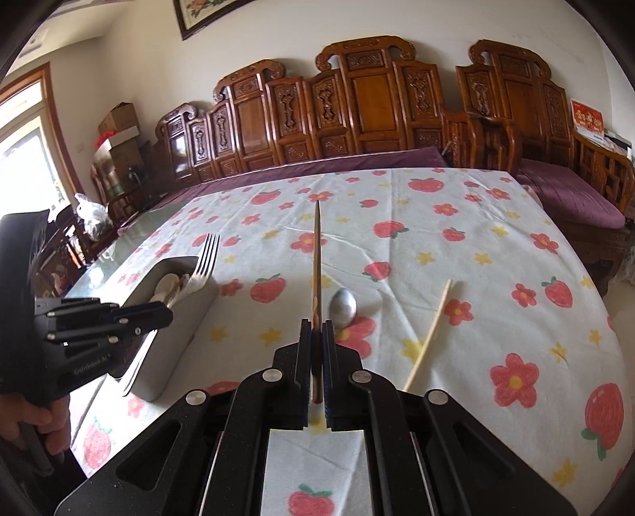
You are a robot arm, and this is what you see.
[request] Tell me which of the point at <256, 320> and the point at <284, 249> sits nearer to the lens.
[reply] The point at <256, 320>.
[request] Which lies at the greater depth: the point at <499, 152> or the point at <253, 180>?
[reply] The point at <253, 180>.
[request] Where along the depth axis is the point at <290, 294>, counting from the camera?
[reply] 299 millimetres.
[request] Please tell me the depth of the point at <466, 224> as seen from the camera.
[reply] 326 millimetres.
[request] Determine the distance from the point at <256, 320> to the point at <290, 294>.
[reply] 52 millimetres.
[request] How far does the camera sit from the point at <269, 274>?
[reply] 339 millimetres.
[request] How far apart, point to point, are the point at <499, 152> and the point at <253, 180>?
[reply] 1084 millimetres.
